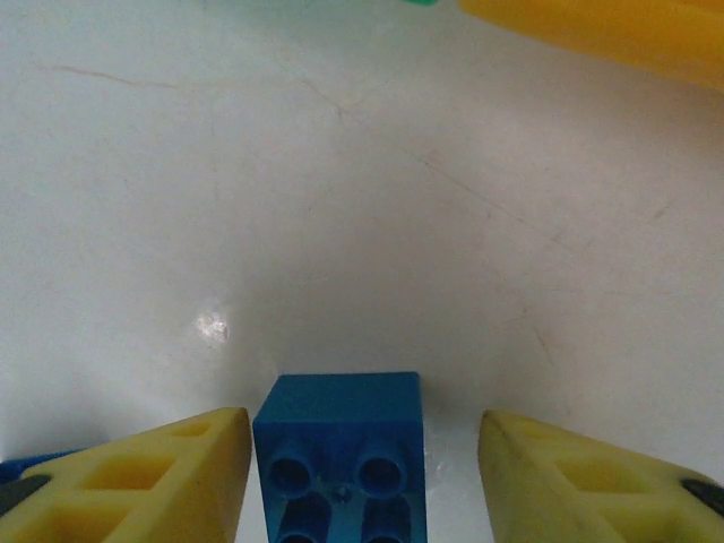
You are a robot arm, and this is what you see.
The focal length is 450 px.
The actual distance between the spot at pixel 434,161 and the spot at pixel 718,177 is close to 0.053 meters.
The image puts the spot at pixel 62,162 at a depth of 0.093 meters.
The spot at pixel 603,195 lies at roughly 0.085 meters from the camera.
